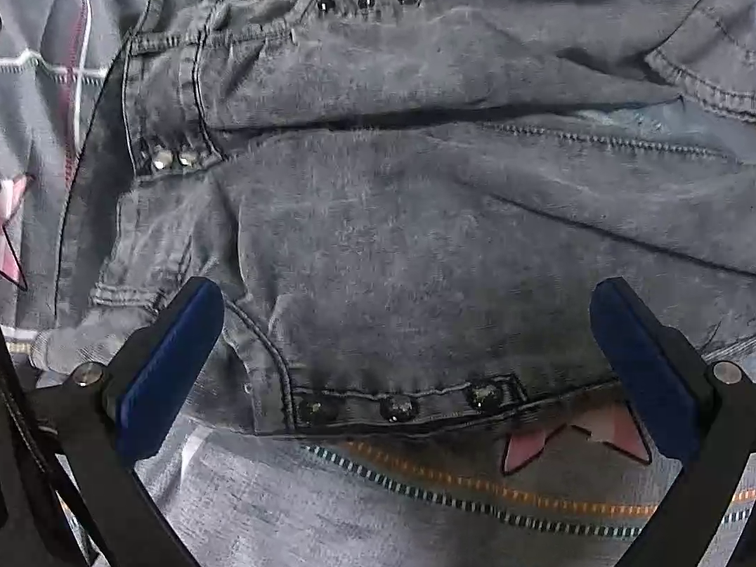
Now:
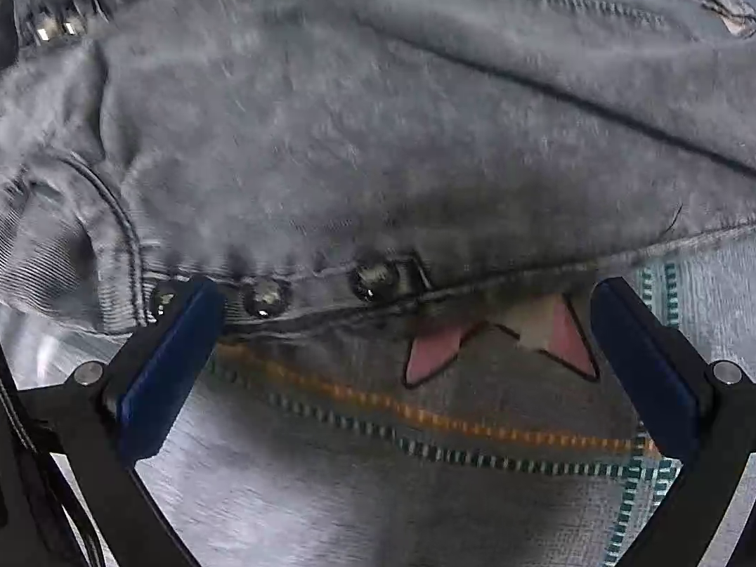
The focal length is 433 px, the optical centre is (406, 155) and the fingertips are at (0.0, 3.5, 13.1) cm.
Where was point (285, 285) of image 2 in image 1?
[414, 399]
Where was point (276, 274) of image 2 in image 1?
[405, 391]
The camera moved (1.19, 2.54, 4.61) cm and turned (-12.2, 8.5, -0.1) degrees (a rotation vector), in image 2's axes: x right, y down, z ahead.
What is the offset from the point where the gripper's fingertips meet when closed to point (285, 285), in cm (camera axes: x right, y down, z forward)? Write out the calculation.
Match in image 1: (414, 399)
Lens distortion: too large to triangulate
Estimated depth ≈ 13.6 cm
Right of the camera ≈ -4.1 cm
Down from the camera ≈ 4.3 cm
Offset = (right, down, depth) - fingertips = (-4.1, 4.3, 13.6) - (0.0, 3.5, 13.1) = (-4.1, 0.8, 0.5) cm
Is that point where the fingertips would close? maybe
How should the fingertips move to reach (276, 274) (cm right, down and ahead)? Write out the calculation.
Match in image 1: (405, 391)
Lens distortion: too large to triangulate
Estimated depth ≈ 13.9 cm
Right of the camera ≈ -4.5 cm
Down from the camera ≈ 4.1 cm
Offset = (right, down, depth) - fingertips = (-4.5, 4.1, 13.9) - (0.0, 3.5, 13.1) = (-4.5, 0.6, 0.8) cm
Is that point where the fingertips would close? maybe
